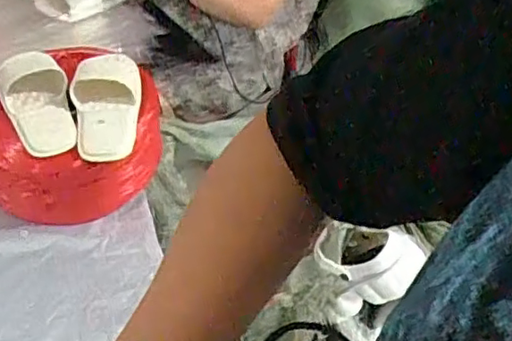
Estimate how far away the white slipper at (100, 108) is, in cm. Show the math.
Edges: (105, 54), (105, 162)
True size parallel to the image plane ≈ 16.5 cm
Size in pixels = 162 − 54 = 108 px
Focal length ≈ 610 px
Depth = focal length × true size ÷ size in pixels = 610 × 16.5 ÷ 108 = 93.2 cm
